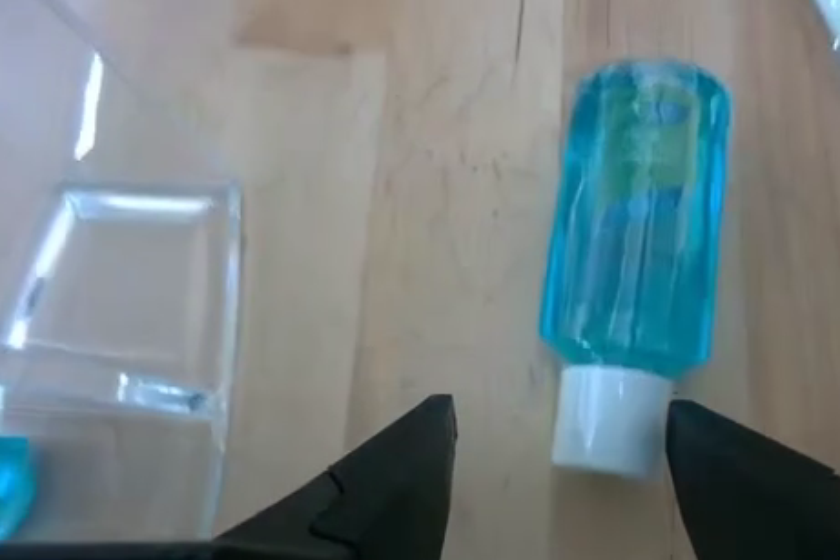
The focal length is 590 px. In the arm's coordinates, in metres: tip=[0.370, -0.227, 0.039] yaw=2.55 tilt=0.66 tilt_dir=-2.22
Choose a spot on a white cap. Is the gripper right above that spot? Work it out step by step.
White cap: at (614, 398)
Spot straight below the gripper: (556, 430)
Offset right in the image ≈ 0.011 m
Offset up in the image ≈ 0.006 m
Image right, in the arm's axes = (cos(yaw), sin(yaw)) = (cos(2.55), sin(2.55)) = (-0.830, 0.558)
Image up, in the arm's axes = (-sin(yaw), cos(yaw)) = (-0.558, -0.830)
Move = offset right × image right + offset up × image up = 0.011 × (-0.830, 0.558) + 0.006 × (-0.558, -0.830) = (-0.012, 0.001) m
Goal = tip + move = (0.370, -0.227) + (-0.012, 0.001) = (0.358, -0.226) m
Length of the move = √((-0.012)² + 0.001²) = 0.012 m
Lined up (within 0.02 m)? 0.012 < 0.02, so yes
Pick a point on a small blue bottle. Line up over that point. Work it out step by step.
Small blue bottle: at (625, 320)
Spot straight below the gripper: (556, 430)
Offset right in the image ≈ 0.014 m
Offset up in the image ≈ 0.021 m
Image right, in the arm's axes = (cos(yaw), sin(yaw)) = (cos(2.55), sin(2.55)) = (-0.830, 0.558)
Image up, in the arm's axes = (-sin(yaw), cos(yaw)) = (-0.558, -0.830)
Move = offset right × image right + offset up × image up = 0.014 × (-0.830, 0.558) + 0.021 × (-0.558, -0.830) = (-0.023, -0.010) m
Goal = tip + move = (0.370, -0.227) + (-0.023, -0.010) = (0.347, -0.237) m
Length of the move = √((-0.023)² + (-0.010)²) = 0.025 m
Lined up before moving (within 0.02 m)? 0.025 ≥ 0.02, so no
